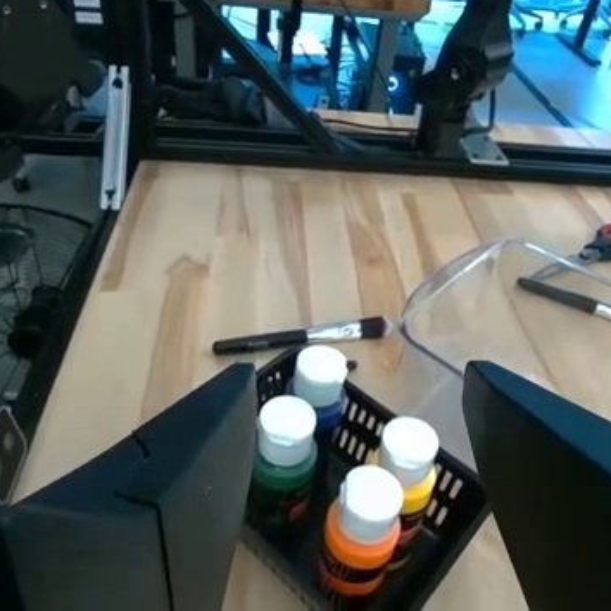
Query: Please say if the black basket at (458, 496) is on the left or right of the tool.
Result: My answer: right.
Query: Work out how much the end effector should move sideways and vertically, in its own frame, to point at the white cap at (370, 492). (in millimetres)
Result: Move the gripper 10mm right and 107mm down.
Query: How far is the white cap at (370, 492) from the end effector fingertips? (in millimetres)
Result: approx 147mm
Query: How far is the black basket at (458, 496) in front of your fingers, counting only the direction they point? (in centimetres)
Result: The black basket at (458, 496): 16.1cm.
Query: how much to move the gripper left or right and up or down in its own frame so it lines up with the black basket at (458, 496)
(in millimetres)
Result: Move 66mm right and 159mm down.
